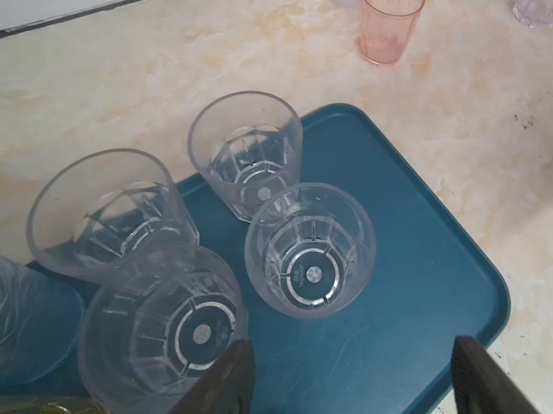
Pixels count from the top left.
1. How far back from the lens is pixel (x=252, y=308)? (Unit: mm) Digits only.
290
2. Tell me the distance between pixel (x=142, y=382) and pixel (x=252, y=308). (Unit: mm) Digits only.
87
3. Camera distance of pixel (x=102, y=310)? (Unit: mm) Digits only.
217
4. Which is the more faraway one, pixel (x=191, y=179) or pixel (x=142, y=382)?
pixel (x=191, y=179)
